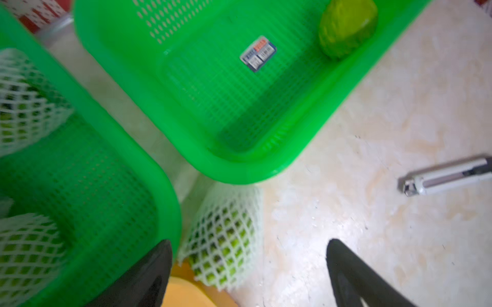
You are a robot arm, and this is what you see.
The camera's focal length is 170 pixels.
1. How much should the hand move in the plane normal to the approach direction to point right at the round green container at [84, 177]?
left 21.4 centimetres; down 4.2 centimetres
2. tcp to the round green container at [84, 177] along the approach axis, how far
about 12.5 centimetres
